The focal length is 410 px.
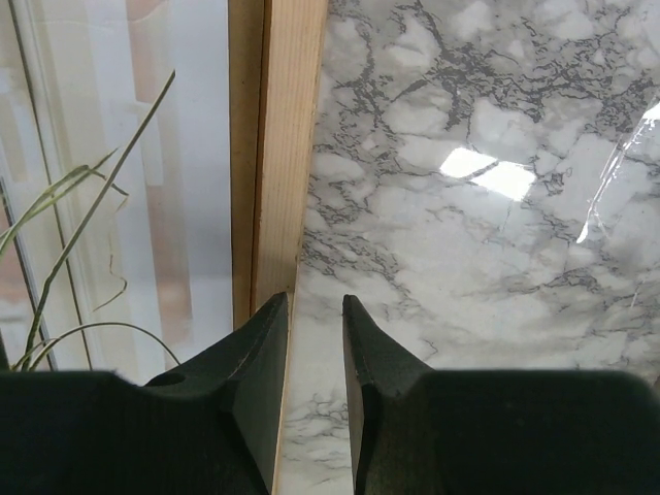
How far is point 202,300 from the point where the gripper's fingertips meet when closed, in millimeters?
47

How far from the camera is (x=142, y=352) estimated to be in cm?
16.5

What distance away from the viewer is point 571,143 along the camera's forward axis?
0.183 meters

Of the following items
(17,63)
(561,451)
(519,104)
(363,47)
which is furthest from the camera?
(519,104)

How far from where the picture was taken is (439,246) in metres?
0.189

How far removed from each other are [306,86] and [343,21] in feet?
0.083

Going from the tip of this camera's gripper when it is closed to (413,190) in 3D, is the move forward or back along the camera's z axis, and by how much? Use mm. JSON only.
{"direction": "forward", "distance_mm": 22}

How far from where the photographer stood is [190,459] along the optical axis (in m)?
0.057

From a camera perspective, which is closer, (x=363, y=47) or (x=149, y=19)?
(x=149, y=19)

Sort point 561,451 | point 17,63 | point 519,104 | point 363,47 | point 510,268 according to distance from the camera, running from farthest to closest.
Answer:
point 510,268 > point 519,104 > point 363,47 > point 17,63 > point 561,451

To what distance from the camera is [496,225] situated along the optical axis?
19.3 cm

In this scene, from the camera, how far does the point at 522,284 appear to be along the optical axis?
217mm

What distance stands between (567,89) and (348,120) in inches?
3.87

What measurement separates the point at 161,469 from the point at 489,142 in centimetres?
16.7

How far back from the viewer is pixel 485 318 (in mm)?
221

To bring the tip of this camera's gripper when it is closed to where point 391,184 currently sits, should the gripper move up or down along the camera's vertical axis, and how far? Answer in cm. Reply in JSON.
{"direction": "up", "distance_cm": 4.7}

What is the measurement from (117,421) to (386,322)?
170 millimetres

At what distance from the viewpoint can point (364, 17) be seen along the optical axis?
0.134 m

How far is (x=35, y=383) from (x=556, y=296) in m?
0.249

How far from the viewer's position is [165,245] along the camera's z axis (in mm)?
146

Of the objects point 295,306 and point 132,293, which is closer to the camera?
point 132,293

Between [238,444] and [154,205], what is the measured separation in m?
0.094

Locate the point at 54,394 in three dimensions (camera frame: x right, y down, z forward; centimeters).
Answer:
(-2.3, 1.2, 3.4)

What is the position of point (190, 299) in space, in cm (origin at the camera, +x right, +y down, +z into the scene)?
(-5.7, 1.9, 15.9)

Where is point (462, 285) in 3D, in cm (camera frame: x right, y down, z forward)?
(6.6, 1.7, 20.5)

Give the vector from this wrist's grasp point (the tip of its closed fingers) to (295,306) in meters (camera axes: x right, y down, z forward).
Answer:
(-0.010, 0.005, 0.032)

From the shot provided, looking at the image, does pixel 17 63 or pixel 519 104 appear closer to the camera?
pixel 17 63
